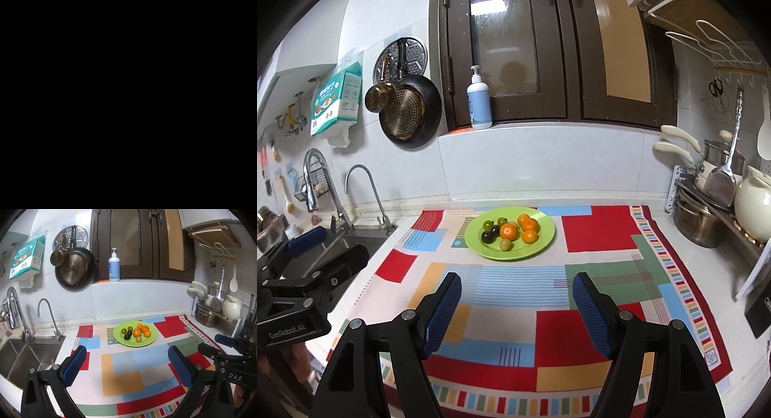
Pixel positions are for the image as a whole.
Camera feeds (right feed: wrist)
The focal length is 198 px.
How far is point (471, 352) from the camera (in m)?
0.24
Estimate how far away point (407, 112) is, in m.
0.41
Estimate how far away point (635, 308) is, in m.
0.27
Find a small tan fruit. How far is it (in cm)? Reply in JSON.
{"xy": [505, 246], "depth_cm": 42.2}
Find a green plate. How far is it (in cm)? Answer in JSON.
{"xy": [539, 245], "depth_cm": 42.0}
